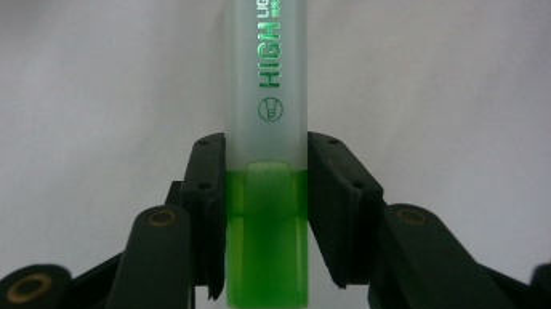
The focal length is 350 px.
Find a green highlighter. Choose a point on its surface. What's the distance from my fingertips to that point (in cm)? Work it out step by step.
Where the fingertips would meet: pixel (266, 161), depth ≈ 11.4 cm
Green highlighter: pixel (269, 130), depth ≈ 8.5 cm
Forward = object depth − fingertip depth = 8.5 − 11.4 = -2.9 cm
Right of the fingertips ≈ -0.2 cm
Down from the fingertips ≈ -0.9 cm
Straight-line distance = √(forward² + right² + down²) = √((-2.9)² + (-0.2)² + (-0.9)²) = 3.0 cm
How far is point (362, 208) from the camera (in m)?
0.070
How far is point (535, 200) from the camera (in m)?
0.160
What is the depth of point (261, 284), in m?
0.082
